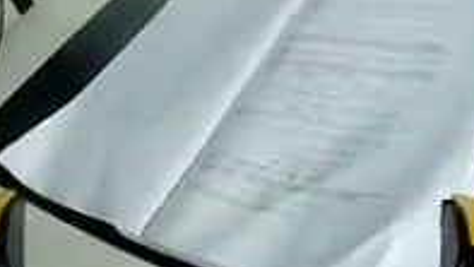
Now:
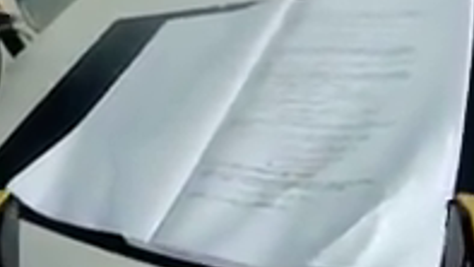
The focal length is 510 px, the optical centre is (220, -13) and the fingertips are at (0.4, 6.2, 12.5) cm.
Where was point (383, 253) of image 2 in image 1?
out of view
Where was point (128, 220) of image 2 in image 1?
[120, 208]
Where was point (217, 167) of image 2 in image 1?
[220, 159]
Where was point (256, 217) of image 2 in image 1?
[257, 221]
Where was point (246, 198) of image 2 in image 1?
[248, 198]
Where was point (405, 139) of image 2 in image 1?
[425, 150]
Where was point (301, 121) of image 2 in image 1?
[314, 117]
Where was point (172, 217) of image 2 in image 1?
[166, 210]
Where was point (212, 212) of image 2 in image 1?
[211, 210]
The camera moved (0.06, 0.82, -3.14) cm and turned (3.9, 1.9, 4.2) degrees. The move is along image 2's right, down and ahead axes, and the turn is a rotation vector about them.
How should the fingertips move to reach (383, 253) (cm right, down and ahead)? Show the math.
In image 1: out of view, so can't triangulate
Depth by eye: about 22.7 cm
Right of the camera: about 8.4 cm
Down from the camera: about 13.7 cm
Offset = (right, down, depth) - fingertips = (8.4, 13.7, 22.7) - (0.4, 6.2, 12.5) = (8.0, 7.5, 10.2) cm
Between the fingers? no
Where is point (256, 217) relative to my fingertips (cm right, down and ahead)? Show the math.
In image 1: (257, 221)
Lens distortion: large, but it mostly cancels out here
Without the rotation = (257, 221) rotated by (-3.9, -1.9, -4.2) degrees = (260, 261)
Shift in y = 261 - 217 = 44 px
Pixels from centre = 261 - (-13) = 274 px
Depth = (focal length * move down - pixels from centre * move ahead) / shift = (510 * 0.82 - 274 * (-3.14)) / 44 = (418.2 - (-860.36)) / 44 = 1278.56 / 44 = 29.1 cm
Right of the camera: about 2.2 cm
Down from the camera: about 14.2 cm
Offset = (right, down, depth) - fingertips = (2.2, 14.2, 29.1) - (0.4, 6.2, 12.5) = (1.8, 8.0, 16.6) cm
Between the fingers? no
